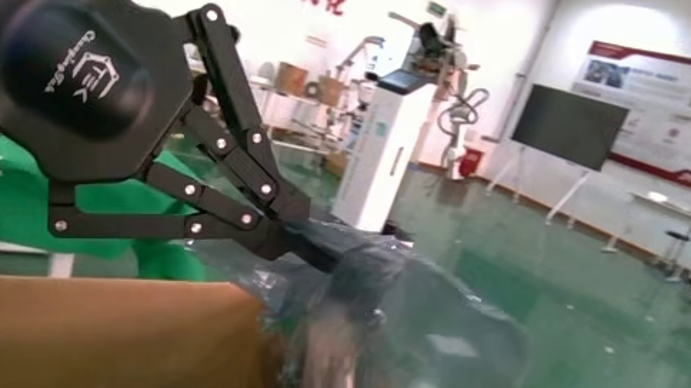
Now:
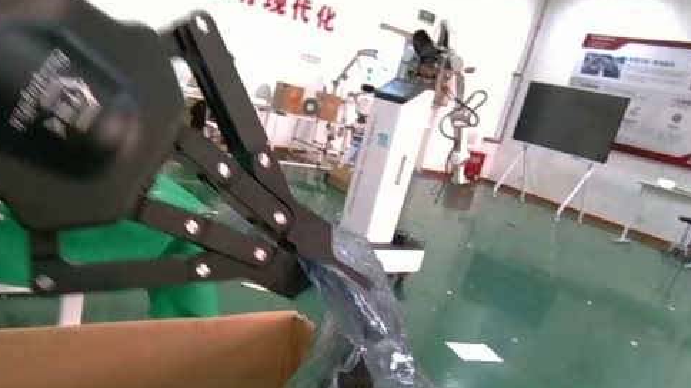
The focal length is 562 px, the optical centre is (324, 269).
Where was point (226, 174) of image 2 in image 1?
[222, 147]
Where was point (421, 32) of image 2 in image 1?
[429, 24]
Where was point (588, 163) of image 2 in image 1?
[583, 170]
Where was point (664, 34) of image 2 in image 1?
[669, 49]
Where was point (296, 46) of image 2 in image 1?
[302, 27]
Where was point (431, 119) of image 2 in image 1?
[431, 112]
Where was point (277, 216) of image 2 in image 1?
[264, 187]
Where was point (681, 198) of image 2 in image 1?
[670, 213]
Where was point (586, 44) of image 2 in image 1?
[591, 52]
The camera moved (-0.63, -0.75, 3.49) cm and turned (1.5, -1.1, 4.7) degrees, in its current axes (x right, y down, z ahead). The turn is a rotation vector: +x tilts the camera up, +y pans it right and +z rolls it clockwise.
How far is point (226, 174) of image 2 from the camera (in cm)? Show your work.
Match in image 1: (222, 147)
Lens distortion: small
With the camera's turn undone = (222, 147) rotated by (-1.5, 1.1, -4.7) degrees = (225, 171)
Parallax in y = 171 - 174 = -3 px, too small to triangulate
Depth by eye: about 20.5 cm
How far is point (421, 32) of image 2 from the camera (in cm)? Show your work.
Match in image 1: (429, 24)
Lens distortion: small
With the camera's turn undone = (429, 24) rotated by (-1.5, 1.1, -4.7) degrees = (419, 32)
Parallax in x = 419 - 421 = -2 px, too small to triangulate
Depth by eye: about 312.5 cm
